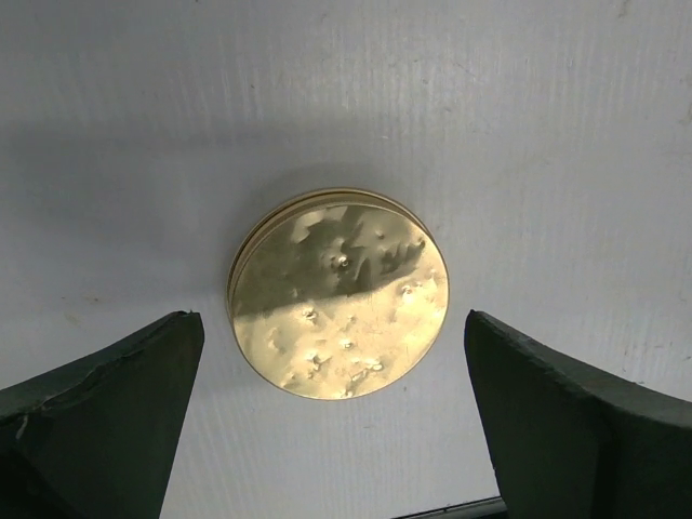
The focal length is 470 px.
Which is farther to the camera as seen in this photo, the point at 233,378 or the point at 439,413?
the point at 439,413

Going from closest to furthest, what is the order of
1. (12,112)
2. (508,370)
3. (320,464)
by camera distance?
(508,370)
(12,112)
(320,464)

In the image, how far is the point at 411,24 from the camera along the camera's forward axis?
5.80 inches

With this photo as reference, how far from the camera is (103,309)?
0.163 metres

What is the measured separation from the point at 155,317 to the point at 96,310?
20 mm

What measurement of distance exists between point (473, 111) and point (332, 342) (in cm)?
9.6

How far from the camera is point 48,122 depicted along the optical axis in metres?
0.138

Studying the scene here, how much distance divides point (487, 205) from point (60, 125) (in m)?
0.146

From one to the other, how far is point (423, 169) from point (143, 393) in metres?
0.114

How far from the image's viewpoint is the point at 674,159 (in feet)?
0.609

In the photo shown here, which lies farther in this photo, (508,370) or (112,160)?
(112,160)

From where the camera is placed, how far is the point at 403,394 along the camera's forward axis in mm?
205

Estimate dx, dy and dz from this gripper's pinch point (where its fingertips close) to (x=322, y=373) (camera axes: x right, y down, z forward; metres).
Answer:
(-0.004, 0.024, 0.031)

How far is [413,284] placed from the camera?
17.4 centimetres

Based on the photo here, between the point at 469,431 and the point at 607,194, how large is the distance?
121mm

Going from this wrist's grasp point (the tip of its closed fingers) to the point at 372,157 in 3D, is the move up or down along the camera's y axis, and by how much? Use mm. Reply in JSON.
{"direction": "up", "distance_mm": 55}

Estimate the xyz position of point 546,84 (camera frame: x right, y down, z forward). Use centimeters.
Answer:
(6.9, -6.0, 16.4)

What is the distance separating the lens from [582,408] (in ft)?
0.254

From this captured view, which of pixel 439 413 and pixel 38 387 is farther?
pixel 439 413

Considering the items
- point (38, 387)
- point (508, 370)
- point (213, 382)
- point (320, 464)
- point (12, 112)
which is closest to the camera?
point (38, 387)

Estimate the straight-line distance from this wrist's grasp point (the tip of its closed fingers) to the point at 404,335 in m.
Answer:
0.043

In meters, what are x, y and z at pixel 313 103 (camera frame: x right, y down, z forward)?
(-0.011, -0.050, 0.151)

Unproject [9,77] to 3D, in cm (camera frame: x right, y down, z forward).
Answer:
(-9.7, -5.2, 13.1)

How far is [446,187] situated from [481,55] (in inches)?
1.76

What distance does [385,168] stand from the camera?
164 mm

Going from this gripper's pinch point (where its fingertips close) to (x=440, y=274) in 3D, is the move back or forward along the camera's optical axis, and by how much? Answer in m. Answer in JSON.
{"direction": "forward", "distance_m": 0.026}

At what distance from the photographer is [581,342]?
21.3cm
